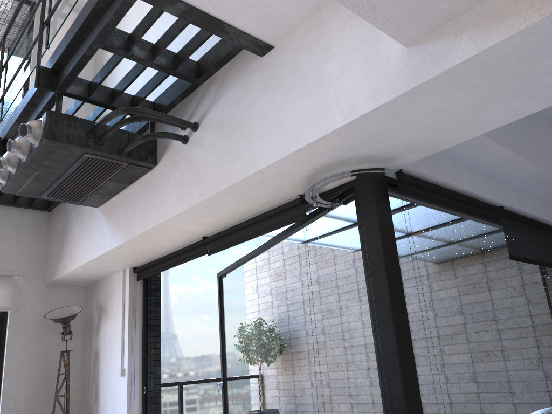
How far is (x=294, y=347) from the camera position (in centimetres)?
319

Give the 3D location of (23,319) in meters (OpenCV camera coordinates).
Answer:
(-2.35, 0.98, 4.44)

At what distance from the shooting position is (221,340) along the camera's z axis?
14.7ft

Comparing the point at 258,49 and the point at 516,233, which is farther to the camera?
the point at 516,233

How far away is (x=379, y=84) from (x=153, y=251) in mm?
2450

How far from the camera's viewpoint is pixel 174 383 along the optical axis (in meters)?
6.43

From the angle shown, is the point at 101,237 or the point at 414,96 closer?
the point at 414,96

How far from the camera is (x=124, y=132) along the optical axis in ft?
10.3

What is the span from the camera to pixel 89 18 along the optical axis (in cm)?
247

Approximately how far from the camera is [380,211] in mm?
2450

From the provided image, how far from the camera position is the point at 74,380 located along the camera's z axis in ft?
15.1

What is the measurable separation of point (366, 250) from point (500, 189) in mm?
1422

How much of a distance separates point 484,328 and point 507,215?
900 millimetres

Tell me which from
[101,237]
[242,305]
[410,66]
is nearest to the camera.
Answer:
[410,66]

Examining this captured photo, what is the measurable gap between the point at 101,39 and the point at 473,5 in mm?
1805

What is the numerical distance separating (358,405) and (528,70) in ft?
5.81

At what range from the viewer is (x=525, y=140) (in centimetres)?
312

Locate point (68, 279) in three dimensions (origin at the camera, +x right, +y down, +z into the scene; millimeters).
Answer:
(-1958, 614, 4504)

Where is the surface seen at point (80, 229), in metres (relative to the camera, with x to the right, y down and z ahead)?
(-1.69, 0.13, 4.14)

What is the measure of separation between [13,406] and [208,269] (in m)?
39.2

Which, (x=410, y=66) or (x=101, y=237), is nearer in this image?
(x=410, y=66)

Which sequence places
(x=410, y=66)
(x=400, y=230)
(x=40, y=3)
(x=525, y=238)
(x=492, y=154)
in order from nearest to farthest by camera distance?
1. (x=410, y=66)
2. (x=400, y=230)
3. (x=492, y=154)
4. (x=40, y=3)
5. (x=525, y=238)

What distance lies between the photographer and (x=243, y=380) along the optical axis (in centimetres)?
396
